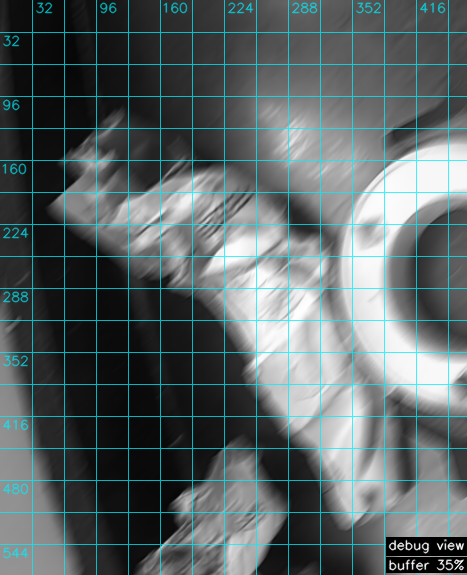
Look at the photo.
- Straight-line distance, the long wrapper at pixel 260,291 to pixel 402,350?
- Around 1.3 in.
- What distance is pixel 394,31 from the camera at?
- Somewhere near 4.9 in.
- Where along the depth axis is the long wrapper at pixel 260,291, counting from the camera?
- About 4.7 in from the camera.
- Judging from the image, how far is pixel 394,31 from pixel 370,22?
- Estimated: 0.3 in.
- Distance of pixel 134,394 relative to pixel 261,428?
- Approximately 1.6 in.
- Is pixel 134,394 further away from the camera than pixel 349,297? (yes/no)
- yes
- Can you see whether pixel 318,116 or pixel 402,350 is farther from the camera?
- Pixel 318,116 is the farther one.
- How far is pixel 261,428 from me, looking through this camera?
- 5.9 in.
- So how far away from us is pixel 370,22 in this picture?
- Estimated at 5.1 in.
